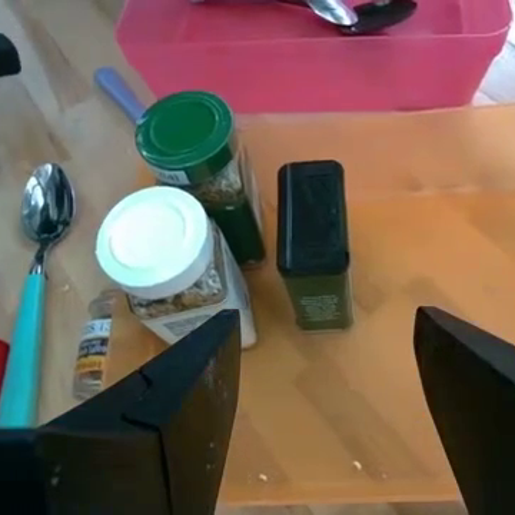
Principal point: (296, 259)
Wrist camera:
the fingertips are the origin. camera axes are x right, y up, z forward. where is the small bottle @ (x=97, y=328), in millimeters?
-112, -19, 129

